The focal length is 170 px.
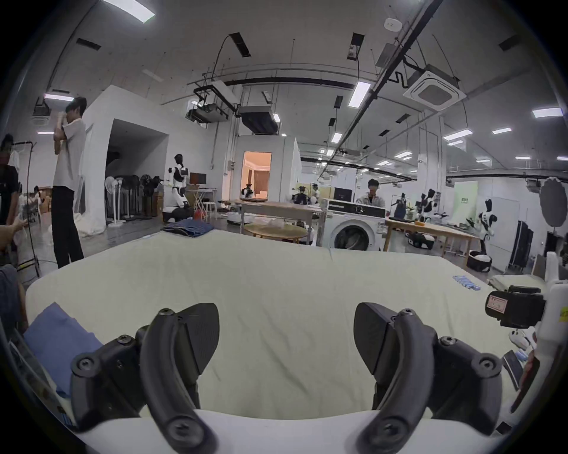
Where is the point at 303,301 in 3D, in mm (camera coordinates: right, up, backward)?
(56, -218, -463)

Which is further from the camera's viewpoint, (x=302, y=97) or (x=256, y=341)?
(x=302, y=97)

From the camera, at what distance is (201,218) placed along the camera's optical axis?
4.054 metres

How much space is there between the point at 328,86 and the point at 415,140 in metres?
4.915

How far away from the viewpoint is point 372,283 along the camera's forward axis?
59.1cm

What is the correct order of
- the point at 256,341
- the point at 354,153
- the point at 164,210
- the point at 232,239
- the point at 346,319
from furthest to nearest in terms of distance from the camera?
the point at 354,153
the point at 164,210
the point at 232,239
the point at 346,319
the point at 256,341

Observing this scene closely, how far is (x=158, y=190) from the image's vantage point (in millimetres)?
3872

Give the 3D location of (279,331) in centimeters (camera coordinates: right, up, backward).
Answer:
(-1.2, -23.8, -33.7)

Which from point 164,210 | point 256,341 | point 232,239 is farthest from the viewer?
point 164,210

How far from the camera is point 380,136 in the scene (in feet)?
26.024

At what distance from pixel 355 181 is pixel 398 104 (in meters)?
4.554

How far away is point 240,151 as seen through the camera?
6.305 m

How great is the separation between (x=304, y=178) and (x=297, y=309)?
29.012ft

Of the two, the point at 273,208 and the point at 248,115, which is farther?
the point at 248,115

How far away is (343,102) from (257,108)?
161.57 inches

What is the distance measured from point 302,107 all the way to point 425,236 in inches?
297.92

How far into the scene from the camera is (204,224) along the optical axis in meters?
1.045

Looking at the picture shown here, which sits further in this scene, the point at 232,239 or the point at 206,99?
the point at 206,99

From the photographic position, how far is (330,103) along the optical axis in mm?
6144

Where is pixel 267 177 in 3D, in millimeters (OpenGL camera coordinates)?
(-694, 2069, -6791)

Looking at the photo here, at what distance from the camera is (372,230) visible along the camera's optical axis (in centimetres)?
148.1

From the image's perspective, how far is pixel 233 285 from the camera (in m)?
0.499

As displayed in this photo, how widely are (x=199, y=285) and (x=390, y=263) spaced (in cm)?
92.4
